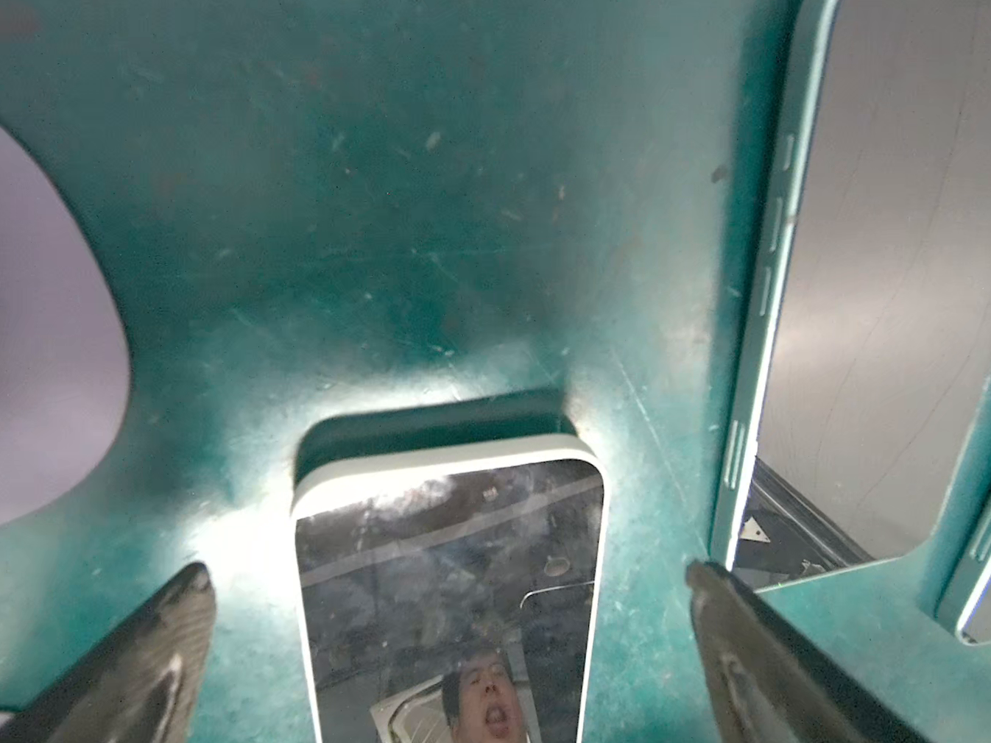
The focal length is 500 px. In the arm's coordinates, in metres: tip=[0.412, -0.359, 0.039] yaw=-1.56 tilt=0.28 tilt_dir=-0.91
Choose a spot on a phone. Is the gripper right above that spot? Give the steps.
Phone: pixel (448, 616)
Where the gripper would land: (434, 532)
Gap right in the image ≈ 0.004 m
Gap up in the image ≈ -0.024 m
Image right, in the arm's axes = (cos(yaw), sin(yaw)) = (cos(-1.56), sin(-1.56)) = (0.011, -1.000)
Image up, in the arm's axes = (-sin(yaw), cos(yaw)) = (1.000, 0.011)
Move = gap right × image right + gap up × image up = 0.004 × (0.011, -1.000) + (-0.024) × (1.000, 0.011) = (-0.024, -0.004) m
Goal = tip + move = (0.412, -0.359) + (-0.024, -0.004) = (0.388, -0.363) m
Distance to move = √((-0.024)² + (-0.004)²) = 0.024 m
Lined up (within 0.02 m)? 0.024 ≥ 0.02, so no
